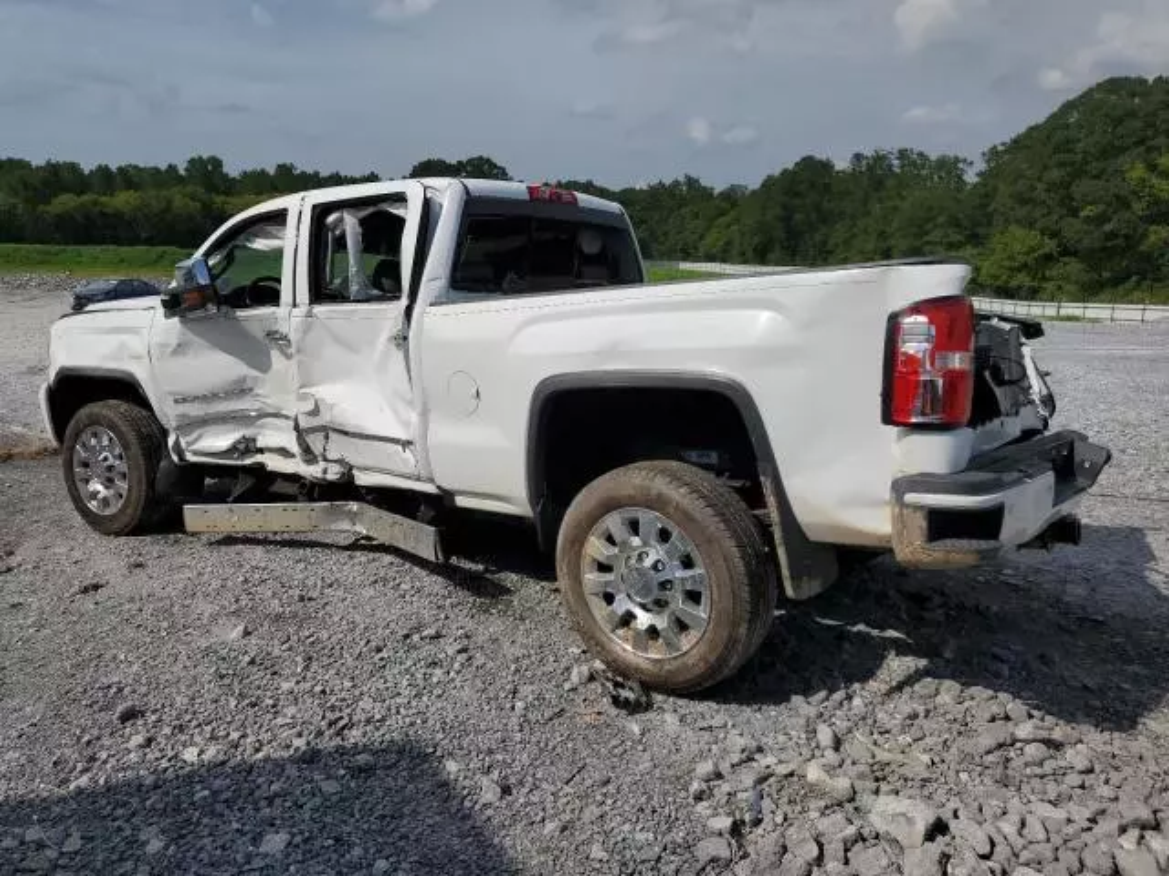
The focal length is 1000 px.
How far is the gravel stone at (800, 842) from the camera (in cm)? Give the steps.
Endpoints: (802, 824), (802, 862)
True span: about 11.5 cm
Span in pixels = 862 - 824 = 38 px
Depth = focal length * true span / span in pixels = 1000 * 11.5 / 38 = 302.6 cm
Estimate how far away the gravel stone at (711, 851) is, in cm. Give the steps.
Endpoints: (694, 851), (733, 852)
True span: about 11.7 cm
Span in pixels = sqrt((733 - 694)^2 + (852 - 851)^2) = 39 px
Depth = focal length * true span / span in pixels = 1000 * 11.7 / 39 = 300.0 cm
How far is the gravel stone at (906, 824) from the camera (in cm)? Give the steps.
Endpoints: (872, 801), (930, 833)
True span: about 20.5 cm
Span in pixels = sqrt((930 - 872)^2 + (833 - 801)^2) = 66 px
Depth = focal length * true span / span in pixels = 1000 * 20.5 / 66 = 310.6 cm
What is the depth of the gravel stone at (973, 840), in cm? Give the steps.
Endpoints: (948, 822), (992, 849)
True span: about 15.4 cm
Span in pixels = sqrt((992 - 948)^2 + (849 - 822)^2) = 52 px
Depth = focal length * true span / span in pixels = 1000 * 15.4 / 52 = 296.2 cm
